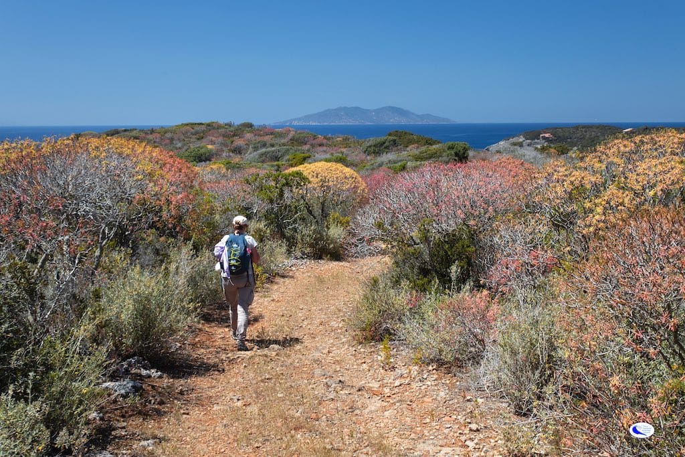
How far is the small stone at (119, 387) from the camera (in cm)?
448.8
